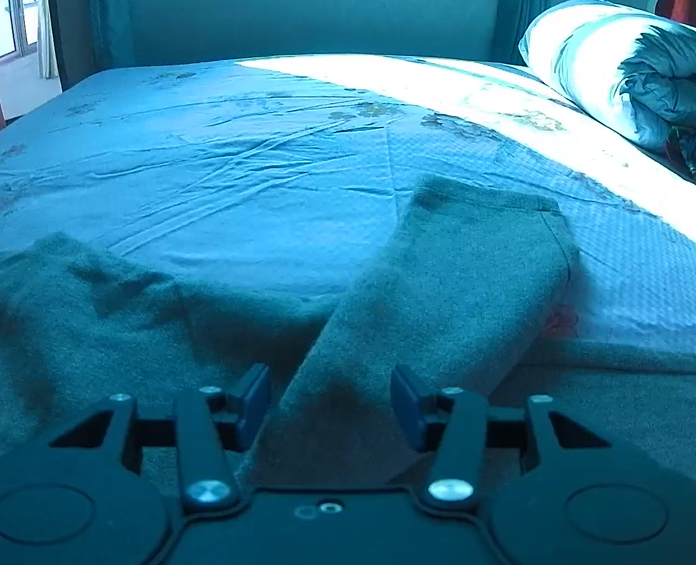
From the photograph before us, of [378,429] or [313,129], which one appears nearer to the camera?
[378,429]

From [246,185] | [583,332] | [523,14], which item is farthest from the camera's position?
[523,14]

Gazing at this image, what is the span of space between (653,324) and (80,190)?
0.599 metres

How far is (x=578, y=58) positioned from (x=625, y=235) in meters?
0.538

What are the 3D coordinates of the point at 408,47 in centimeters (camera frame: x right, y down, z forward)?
(25.3, -95.8, 146.7)

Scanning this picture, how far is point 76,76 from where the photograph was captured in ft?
4.690

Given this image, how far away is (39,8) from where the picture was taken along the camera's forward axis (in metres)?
2.196

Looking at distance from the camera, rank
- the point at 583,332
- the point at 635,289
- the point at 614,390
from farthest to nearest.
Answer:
the point at 635,289
the point at 583,332
the point at 614,390

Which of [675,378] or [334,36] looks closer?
[675,378]

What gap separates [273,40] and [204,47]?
0.291 m

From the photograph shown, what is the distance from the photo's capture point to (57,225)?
0.354m

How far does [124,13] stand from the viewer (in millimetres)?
1246

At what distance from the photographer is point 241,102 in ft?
2.104

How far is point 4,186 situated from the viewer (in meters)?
0.452

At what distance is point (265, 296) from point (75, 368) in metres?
0.123

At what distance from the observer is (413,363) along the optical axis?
7.44 inches

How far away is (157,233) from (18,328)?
15.1 centimetres

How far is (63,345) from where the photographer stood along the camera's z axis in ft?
0.666

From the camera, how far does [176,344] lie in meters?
0.224

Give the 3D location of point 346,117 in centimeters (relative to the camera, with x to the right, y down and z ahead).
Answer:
(-0.1, -23.6, 55.6)

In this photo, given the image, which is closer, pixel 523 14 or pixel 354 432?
pixel 354 432

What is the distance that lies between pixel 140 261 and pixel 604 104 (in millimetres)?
757

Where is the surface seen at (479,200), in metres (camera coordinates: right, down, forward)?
(0.122, -0.075, 0.361)
